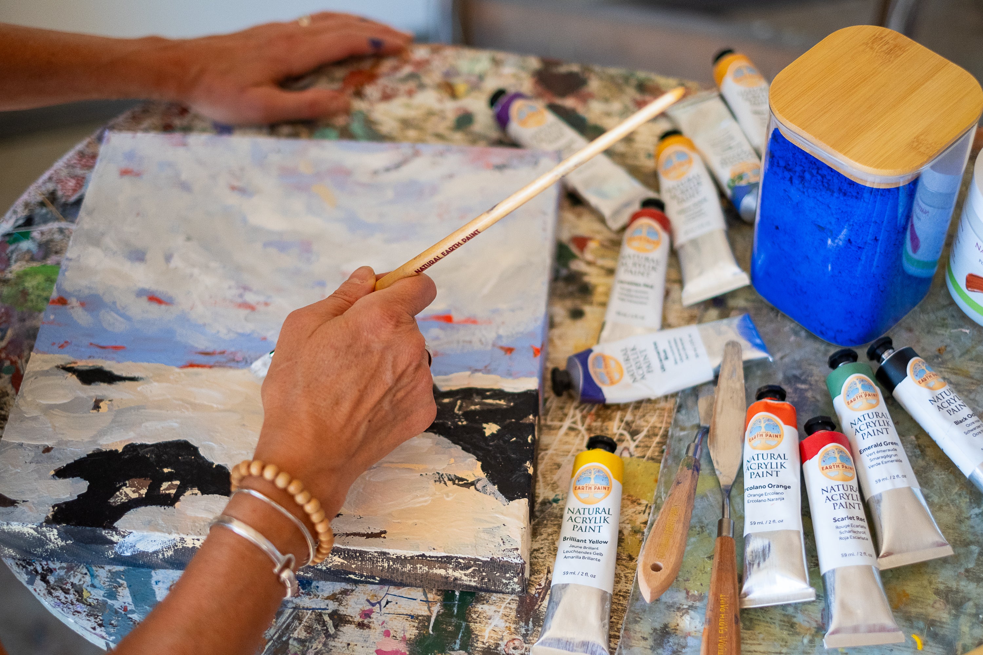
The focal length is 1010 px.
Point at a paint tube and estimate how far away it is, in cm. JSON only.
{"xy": [844, 542], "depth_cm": 55.9}
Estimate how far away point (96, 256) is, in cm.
73.2
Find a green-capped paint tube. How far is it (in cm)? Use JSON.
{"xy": [883, 467], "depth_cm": 58.3}
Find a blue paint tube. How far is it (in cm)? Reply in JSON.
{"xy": [656, 361], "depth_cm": 67.3}
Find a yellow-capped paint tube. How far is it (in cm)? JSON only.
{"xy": [695, 220], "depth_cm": 74.1}
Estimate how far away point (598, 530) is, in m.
0.59
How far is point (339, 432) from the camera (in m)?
0.57
